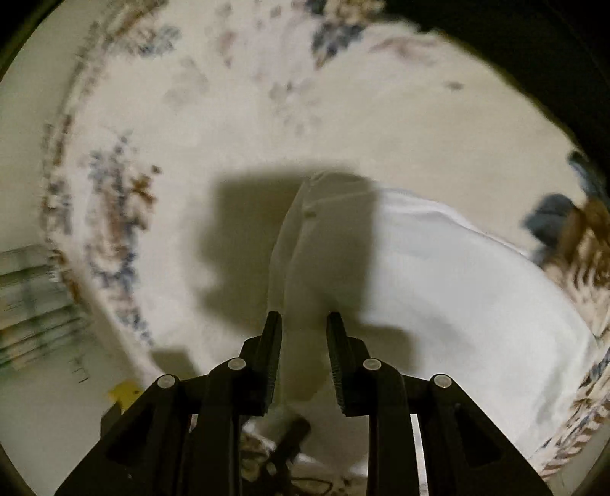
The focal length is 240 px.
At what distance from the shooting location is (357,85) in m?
0.11

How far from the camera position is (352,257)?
0.12 meters

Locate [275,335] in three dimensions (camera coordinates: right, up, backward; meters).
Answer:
(-0.014, -0.032, -0.100)

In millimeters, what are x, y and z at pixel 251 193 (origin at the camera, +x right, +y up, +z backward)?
(-35, 43, -139)

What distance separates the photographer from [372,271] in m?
0.12

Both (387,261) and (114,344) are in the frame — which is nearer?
(387,261)

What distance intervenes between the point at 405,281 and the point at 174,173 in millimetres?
177

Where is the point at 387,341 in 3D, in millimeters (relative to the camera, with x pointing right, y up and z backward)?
(45, -44, -122)

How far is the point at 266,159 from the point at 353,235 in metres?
0.07

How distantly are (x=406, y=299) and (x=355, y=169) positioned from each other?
7.5cm

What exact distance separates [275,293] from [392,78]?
0.15 meters

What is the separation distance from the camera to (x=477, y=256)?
0.10 metres

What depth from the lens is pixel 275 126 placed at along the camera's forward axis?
0.13m

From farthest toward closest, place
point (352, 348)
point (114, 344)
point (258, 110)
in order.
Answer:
1. point (114, 344)
2. point (258, 110)
3. point (352, 348)

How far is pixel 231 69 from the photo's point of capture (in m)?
0.12

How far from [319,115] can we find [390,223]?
0.07 meters

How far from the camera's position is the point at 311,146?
123mm

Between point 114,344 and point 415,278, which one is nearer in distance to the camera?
point 415,278

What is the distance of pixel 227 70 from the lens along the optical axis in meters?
0.13

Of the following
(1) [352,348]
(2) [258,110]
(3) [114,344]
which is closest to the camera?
(1) [352,348]

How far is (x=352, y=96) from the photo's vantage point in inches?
4.32

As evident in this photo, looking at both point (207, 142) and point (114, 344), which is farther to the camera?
point (114, 344)

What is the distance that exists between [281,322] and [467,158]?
0.13 m
